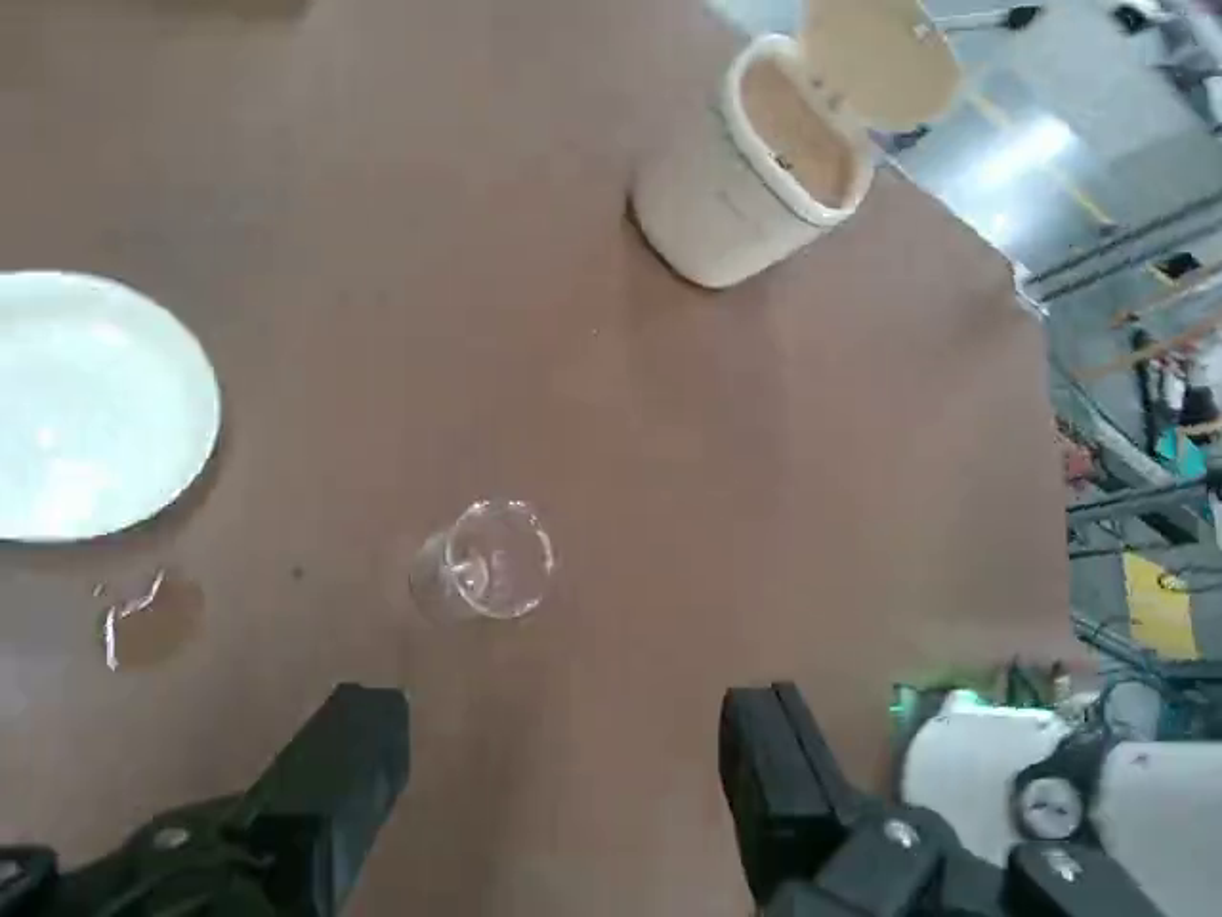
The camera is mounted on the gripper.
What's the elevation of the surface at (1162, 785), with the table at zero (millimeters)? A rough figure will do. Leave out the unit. 192
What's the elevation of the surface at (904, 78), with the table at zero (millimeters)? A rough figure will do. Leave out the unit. 190
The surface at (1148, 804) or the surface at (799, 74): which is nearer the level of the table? surface at (799, 74)
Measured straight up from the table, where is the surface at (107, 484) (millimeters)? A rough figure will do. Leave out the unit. 29
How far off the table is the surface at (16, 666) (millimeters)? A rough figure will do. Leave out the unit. 0
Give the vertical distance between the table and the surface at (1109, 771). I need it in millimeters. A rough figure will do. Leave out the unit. 164
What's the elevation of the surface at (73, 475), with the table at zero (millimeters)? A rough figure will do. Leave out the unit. 19
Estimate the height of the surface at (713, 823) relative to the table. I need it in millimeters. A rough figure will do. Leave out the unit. 0
